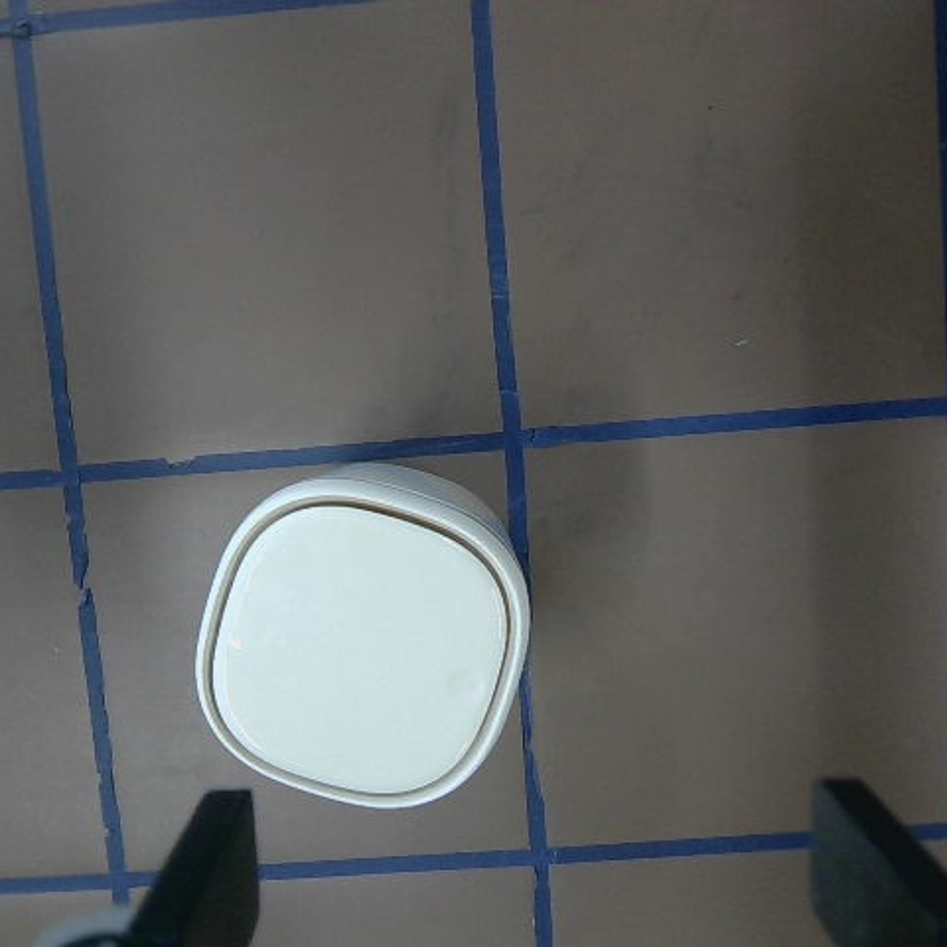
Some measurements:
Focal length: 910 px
Input: For alignment with the lid at (362,630), what lateral step should the arm take?
a) right by 0.052m
b) left by 0.052m
Output: b) left by 0.052m
